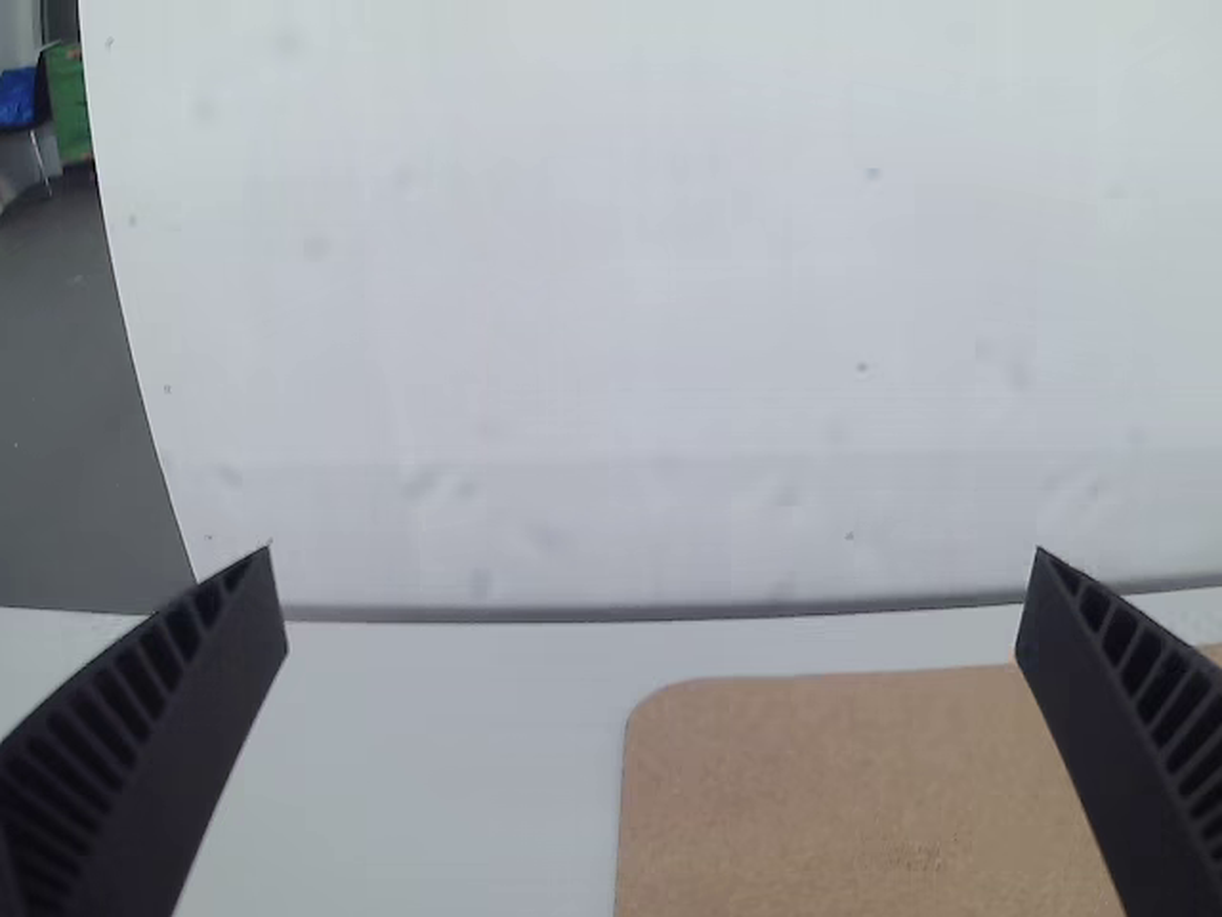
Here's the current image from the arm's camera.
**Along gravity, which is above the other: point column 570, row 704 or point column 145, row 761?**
Point column 145, row 761.

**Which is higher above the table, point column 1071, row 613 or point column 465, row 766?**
Point column 1071, row 613.

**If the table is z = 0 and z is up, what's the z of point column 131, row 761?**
About 0.30 m.

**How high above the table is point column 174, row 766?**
About 0.29 m.

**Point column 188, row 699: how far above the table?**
About 0.29 m.

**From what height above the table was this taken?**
About 0.37 m.

